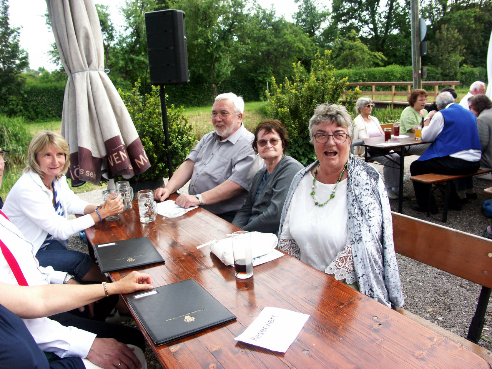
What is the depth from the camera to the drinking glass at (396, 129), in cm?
542.7
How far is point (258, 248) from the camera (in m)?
1.74
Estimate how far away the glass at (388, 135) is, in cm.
495.2
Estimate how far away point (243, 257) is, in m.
1.41
